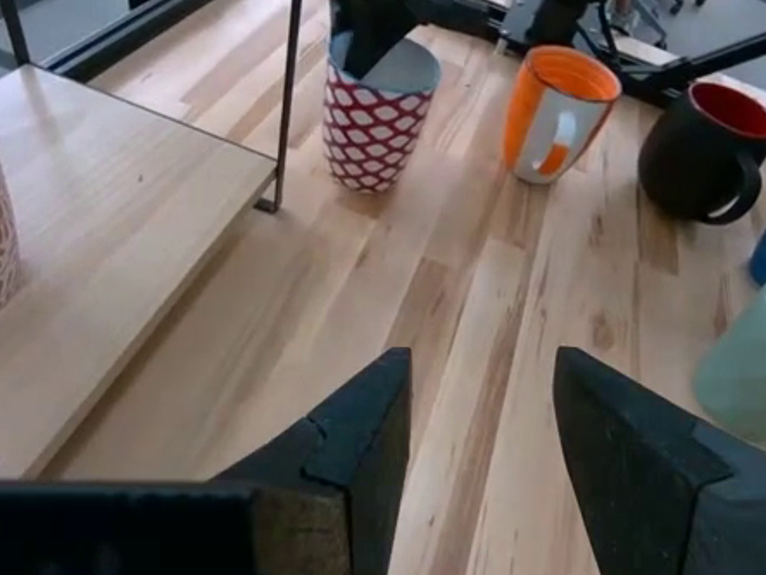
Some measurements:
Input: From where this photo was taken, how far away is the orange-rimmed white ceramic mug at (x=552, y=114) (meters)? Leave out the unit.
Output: 0.456
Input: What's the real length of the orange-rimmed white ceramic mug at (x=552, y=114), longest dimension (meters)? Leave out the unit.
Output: 0.121
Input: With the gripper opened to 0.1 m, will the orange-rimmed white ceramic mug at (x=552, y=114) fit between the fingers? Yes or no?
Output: Yes
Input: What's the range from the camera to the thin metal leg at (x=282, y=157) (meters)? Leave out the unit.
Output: 0.389
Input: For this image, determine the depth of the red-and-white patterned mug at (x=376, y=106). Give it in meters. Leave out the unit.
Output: 0.392
